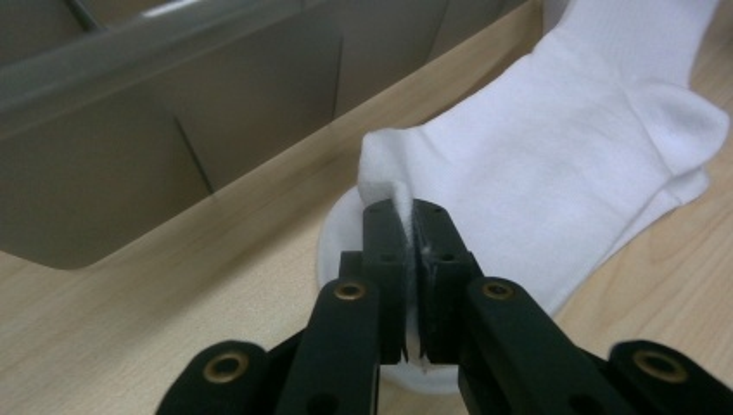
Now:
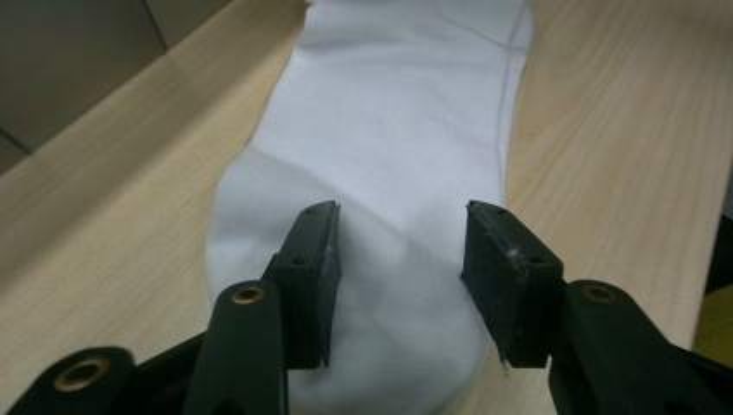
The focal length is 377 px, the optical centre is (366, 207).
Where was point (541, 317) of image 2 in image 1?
on the gripper
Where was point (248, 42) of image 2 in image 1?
[479, 74]
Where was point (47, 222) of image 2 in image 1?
[341, 175]
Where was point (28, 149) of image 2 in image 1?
[332, 119]
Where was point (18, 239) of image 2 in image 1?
[323, 182]
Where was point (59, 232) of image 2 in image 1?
[350, 185]
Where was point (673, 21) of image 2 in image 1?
out of view
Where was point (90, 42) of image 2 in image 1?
[400, 55]
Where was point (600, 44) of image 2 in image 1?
out of view
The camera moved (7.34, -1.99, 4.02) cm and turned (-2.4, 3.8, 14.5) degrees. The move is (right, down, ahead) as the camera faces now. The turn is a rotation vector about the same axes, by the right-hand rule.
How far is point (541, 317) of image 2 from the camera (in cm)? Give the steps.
Match in image 1: it moves with the camera, so can't triangulate
Depth by eye: about 6.9 cm
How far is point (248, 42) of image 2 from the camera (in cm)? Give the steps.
Match in image 1: (479, 74)
Lens distortion: small
With the camera's turn undone = (479, 74) rotated by (2.4, -3.8, -14.5) degrees = (415, 37)
Parallax in x = 415 - 248 = 167 px
Pixels from centre = 415 - 366 = 49 px
Depth = (focal length * move right - pixels from centre * move ahead) / parallax = (377 * 7.34 - 49 * 4.02) / 167 = (2767.18 - 196.98) / 167 = 2570.2 / 167 = 15.4 cm
